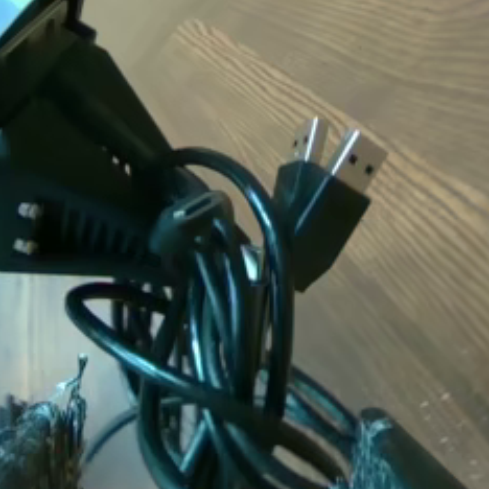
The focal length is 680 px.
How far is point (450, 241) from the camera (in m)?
0.354
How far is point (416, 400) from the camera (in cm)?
31.3
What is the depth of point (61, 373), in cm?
58.1
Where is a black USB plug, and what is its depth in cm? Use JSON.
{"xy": [322, 201], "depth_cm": 16.4}
